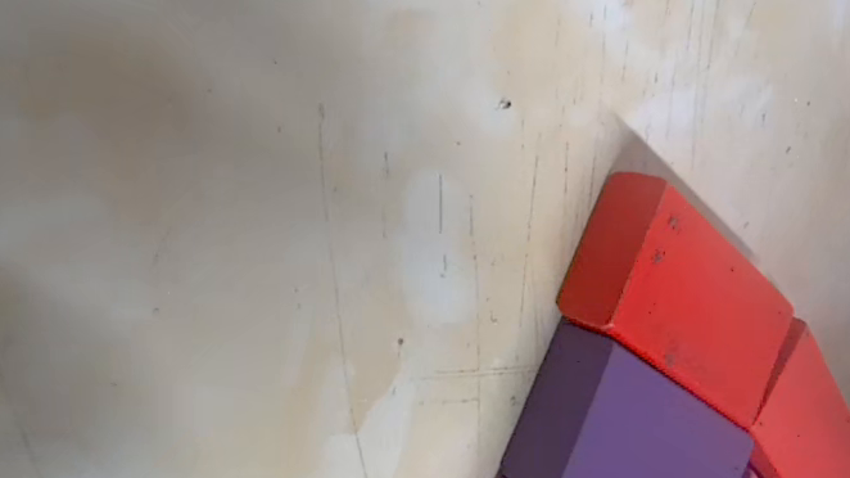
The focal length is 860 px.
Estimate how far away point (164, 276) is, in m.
0.116
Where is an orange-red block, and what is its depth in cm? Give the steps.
Location: (664, 284)
Opposite edges: (644, 359), (722, 235)
Size in the image = √((722 − 644)² + (359 − 235)²) = 146 px
True size ≈ 2.9 cm
Depth = focal length × true size ÷ size in the image = 860 × 2.9 ÷ 146 = 17.1 cm
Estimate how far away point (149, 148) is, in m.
0.112
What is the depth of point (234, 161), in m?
0.119
